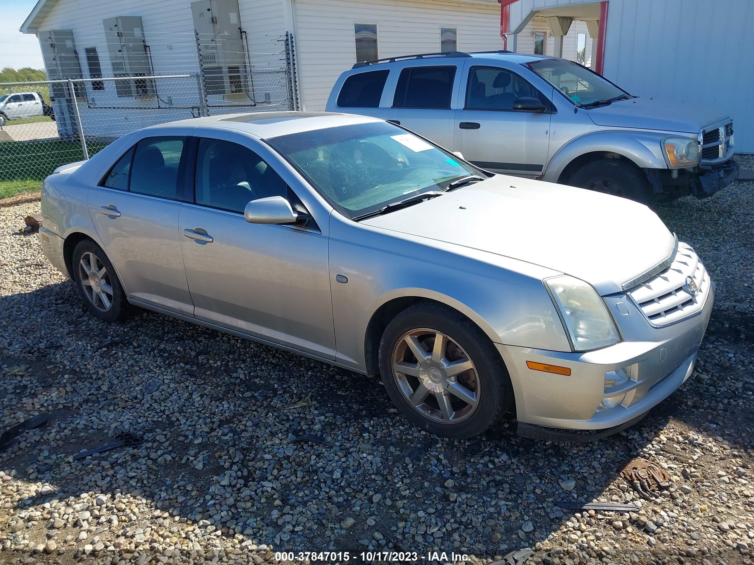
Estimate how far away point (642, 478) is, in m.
2.910
